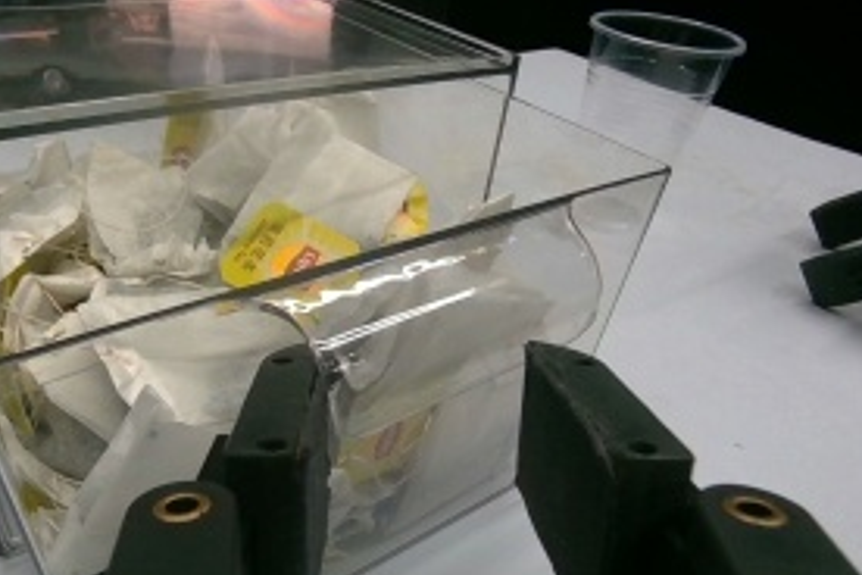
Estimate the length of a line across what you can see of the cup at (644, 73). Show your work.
Actual span ≈ 6.1 cm
Edges: (590, 50), (711, 102)
Span in the image = √((711 − 590)² + (102 − 50)²) = 132 px
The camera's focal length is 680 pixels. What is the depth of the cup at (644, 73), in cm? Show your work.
Depth = focal length × actual span / span in the image = 680 × 6.1 / 132 = 31.4 cm
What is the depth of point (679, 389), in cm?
25.8
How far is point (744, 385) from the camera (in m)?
0.26
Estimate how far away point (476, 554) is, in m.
0.19
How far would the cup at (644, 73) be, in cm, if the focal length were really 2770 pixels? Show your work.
Depth = focal length × actual span / span in the image = 2770 × 6.1 / 132 = 128.0 cm
